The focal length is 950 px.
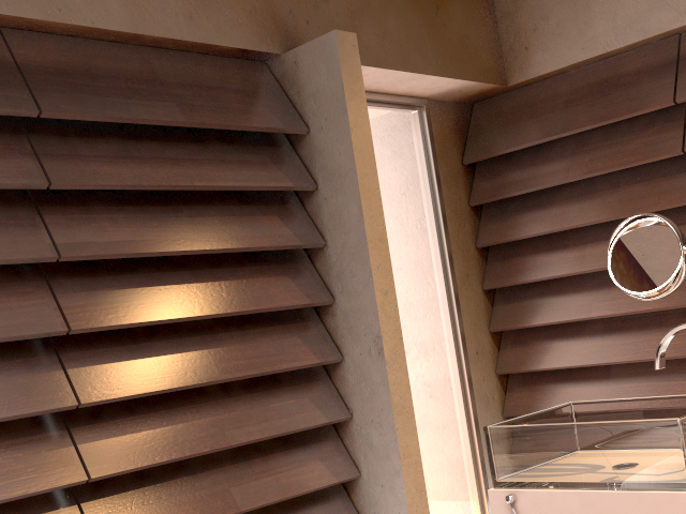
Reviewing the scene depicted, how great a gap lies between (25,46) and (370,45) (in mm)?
1410

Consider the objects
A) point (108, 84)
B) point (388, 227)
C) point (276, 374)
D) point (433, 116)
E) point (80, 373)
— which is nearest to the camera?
point (80, 373)

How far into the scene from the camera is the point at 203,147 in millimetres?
2902

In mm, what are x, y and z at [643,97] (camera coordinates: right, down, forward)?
(1156, -612, 3747)

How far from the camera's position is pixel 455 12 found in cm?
401

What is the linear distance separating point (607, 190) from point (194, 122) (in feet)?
6.15

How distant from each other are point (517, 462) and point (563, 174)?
7.58 feet

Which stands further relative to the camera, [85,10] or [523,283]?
[523,283]

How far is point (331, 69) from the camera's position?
10.1ft

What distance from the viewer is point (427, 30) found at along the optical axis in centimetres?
385

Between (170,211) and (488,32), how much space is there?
1.99 metres

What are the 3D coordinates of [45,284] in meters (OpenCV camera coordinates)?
(-0.77, 0.07, 2.43)

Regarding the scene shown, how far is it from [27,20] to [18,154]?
1.33 feet

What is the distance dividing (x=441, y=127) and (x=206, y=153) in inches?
63.6

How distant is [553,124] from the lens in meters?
4.01

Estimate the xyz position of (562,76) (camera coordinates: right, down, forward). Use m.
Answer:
(0.93, -0.77, 4.12)

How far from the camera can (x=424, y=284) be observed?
4.03m

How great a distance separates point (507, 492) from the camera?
1877mm

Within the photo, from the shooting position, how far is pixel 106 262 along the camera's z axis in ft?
8.57

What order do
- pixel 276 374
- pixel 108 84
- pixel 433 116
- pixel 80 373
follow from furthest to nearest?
pixel 433 116 > pixel 276 374 > pixel 108 84 > pixel 80 373

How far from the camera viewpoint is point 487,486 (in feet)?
13.3

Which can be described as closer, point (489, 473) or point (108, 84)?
point (108, 84)

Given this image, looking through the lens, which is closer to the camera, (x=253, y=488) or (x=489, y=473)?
(x=253, y=488)
